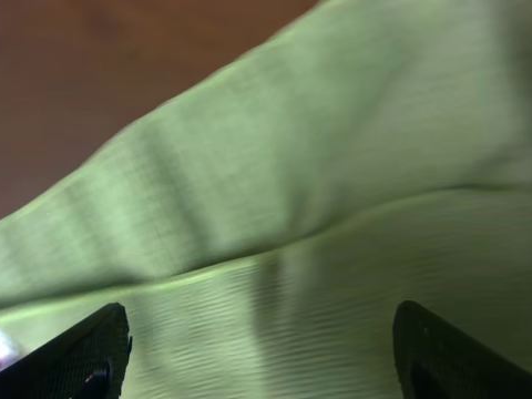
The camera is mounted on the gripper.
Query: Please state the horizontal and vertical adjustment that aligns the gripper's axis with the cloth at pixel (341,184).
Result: right 1.5 in; up 0.4 in
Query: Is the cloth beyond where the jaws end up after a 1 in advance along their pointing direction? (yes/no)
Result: yes
